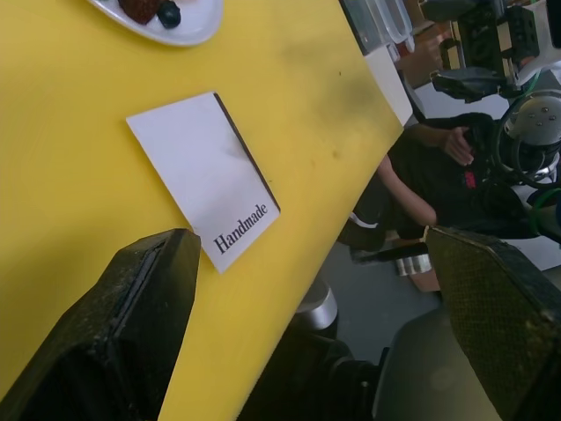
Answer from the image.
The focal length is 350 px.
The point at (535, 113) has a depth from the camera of 13.7 inches.
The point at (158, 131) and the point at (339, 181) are 7.3 inches apart.
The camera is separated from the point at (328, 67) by 14.3 inches.
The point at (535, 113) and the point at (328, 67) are 8.4 inches apart.
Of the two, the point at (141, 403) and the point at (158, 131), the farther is the point at (158, 131).
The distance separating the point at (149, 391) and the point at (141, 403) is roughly 0.1 inches.
